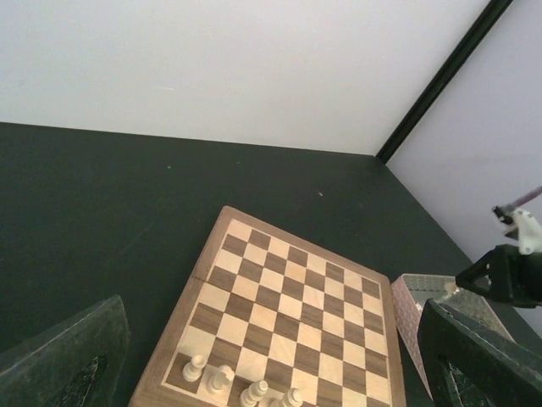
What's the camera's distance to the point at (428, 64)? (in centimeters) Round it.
about 79 centimeters

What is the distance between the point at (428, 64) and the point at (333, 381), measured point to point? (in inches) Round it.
about 29 inches

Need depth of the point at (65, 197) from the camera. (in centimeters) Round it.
about 42 centimeters

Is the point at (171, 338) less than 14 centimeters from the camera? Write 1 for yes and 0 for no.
0

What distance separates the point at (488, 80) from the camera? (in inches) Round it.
about 29 inches

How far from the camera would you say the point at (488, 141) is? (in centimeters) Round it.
about 75 centimeters

